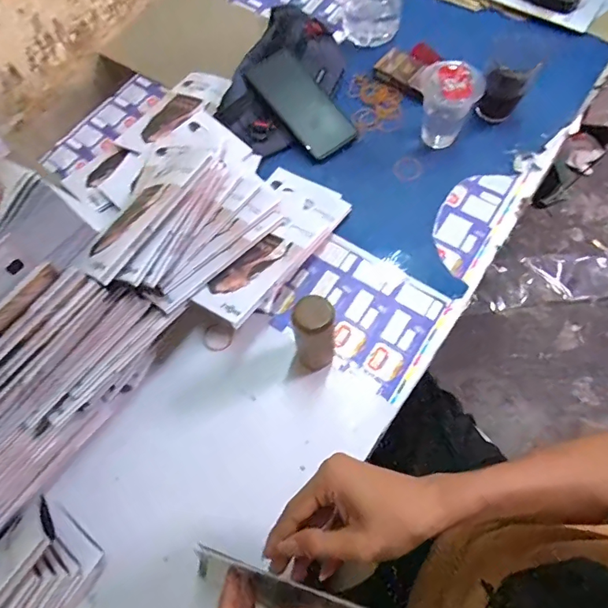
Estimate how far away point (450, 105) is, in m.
0.536
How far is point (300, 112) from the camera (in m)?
0.611
